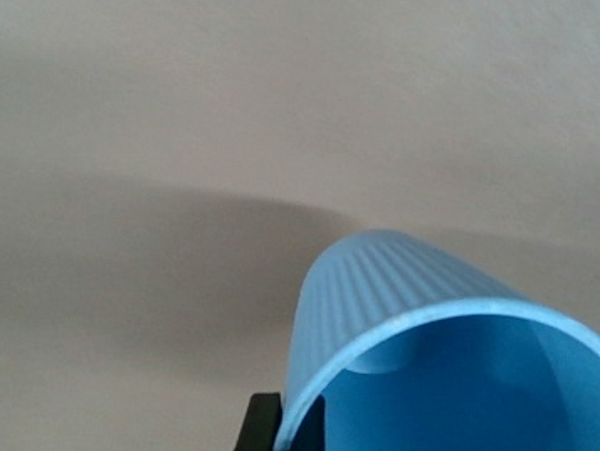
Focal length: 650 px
From the camera's point of view, is the spot at (283, 46) more than 0.55 metres away? Return JSON.
Answer: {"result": false}
What distance separates the spot at (348, 63) from the camera? In m, please. Return JSON.
Answer: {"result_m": 0.256}
Does the spot at (296, 259) fall at a range of less than 0.2 metres from the camera? Return JSON.
Answer: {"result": false}
Does the camera see the spot at (256, 46) at a greater distance than the spot at (178, 418)? Return JSON.
Answer: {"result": false}
Camera-to-spot at (390, 63) range? In m, please. Return JSON.
Answer: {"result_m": 0.256}
